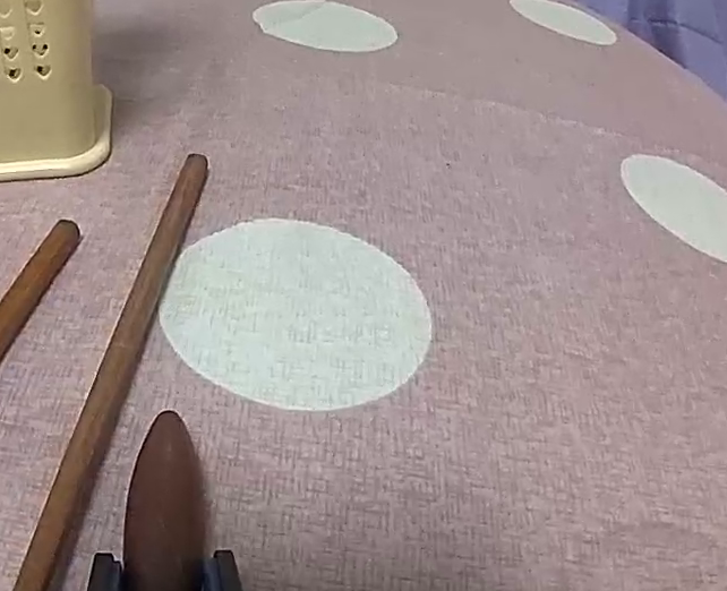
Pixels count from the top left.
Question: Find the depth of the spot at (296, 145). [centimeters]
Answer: 23.9 centimeters.

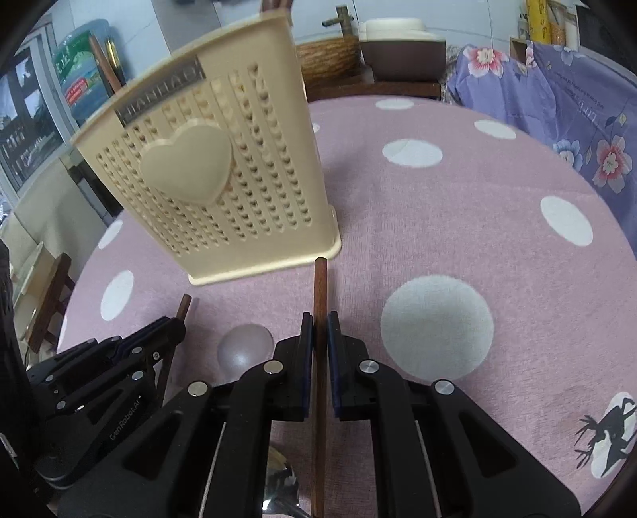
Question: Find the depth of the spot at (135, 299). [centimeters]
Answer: 19.9 centimeters.

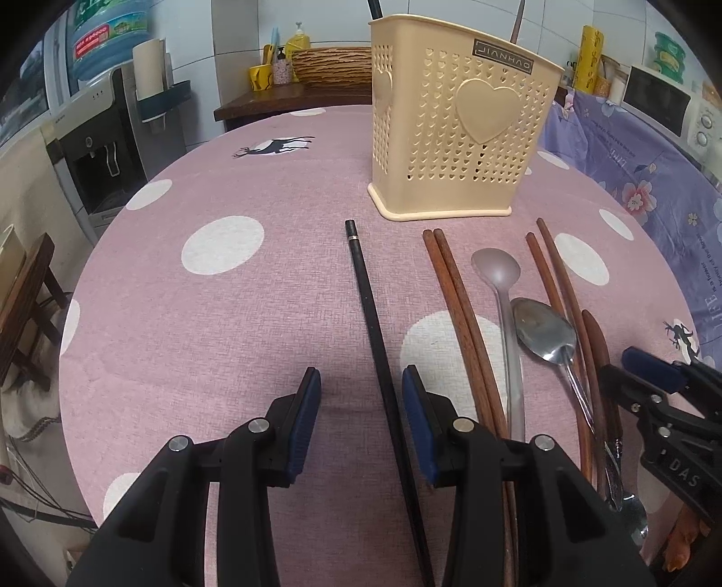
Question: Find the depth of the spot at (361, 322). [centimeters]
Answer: 15.1 centimeters.

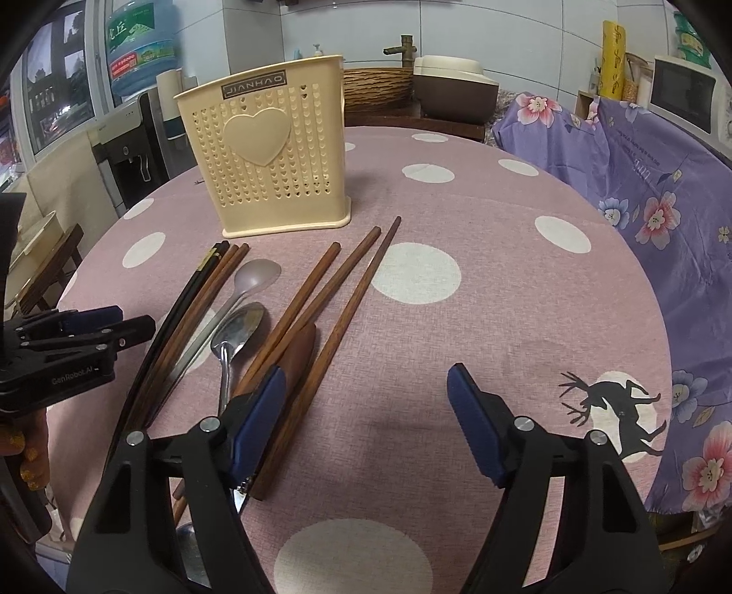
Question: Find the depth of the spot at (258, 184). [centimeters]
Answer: 22.1 centimeters.

